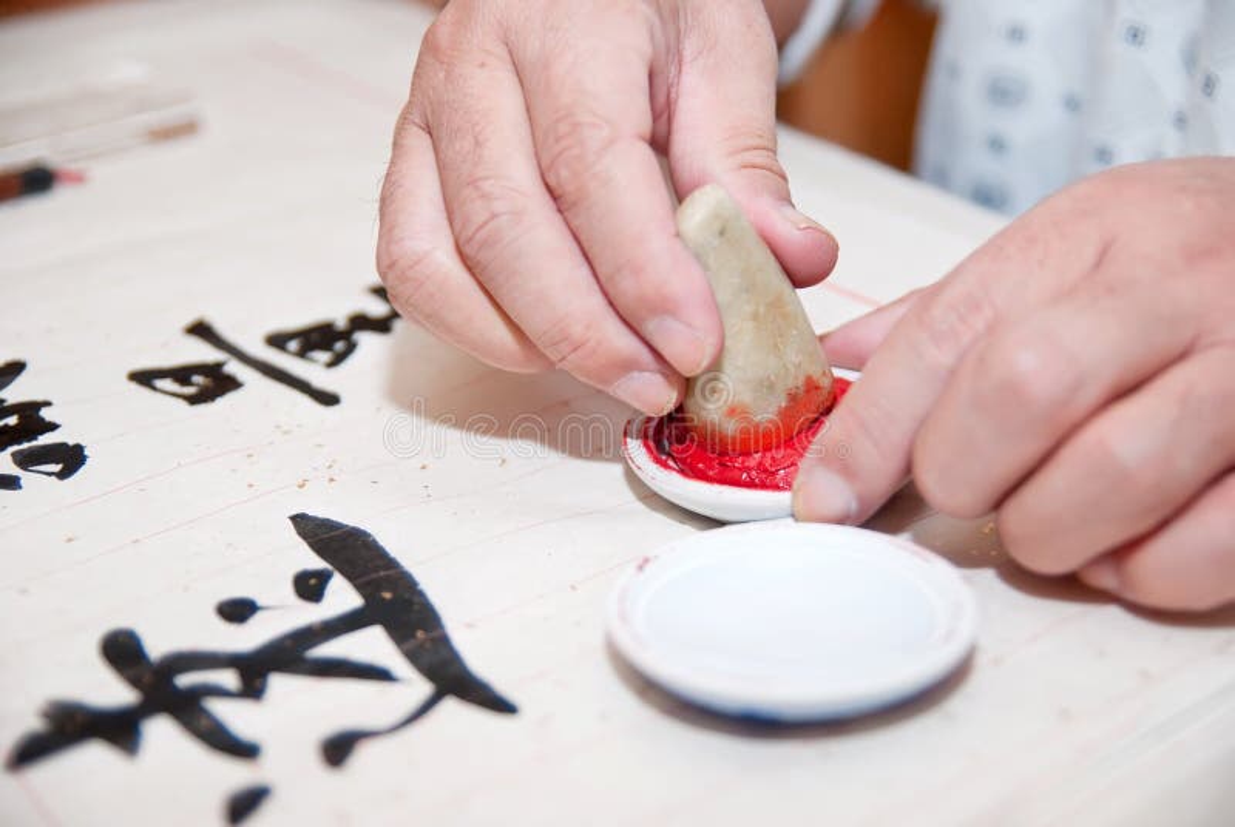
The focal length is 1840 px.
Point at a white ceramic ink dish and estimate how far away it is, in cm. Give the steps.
Location: (792, 619)
Opposite edges: (610, 619), (974, 622)
Span in the image = √((974 - 610)² + (622 - 619)²) = 364 px
True span ≈ 7.0 cm
Depth = focal length · true span / span in the image = 1840 · 7.0 / 364 = 35.4 cm
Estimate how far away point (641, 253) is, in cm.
39.8
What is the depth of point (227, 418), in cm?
46.4
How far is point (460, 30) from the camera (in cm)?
45.6
